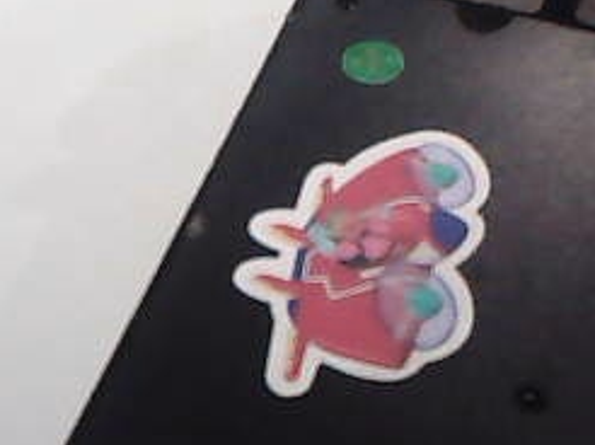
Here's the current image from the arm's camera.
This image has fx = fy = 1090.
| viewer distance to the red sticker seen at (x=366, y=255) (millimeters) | 158 |
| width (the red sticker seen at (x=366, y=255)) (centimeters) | 3.4 |
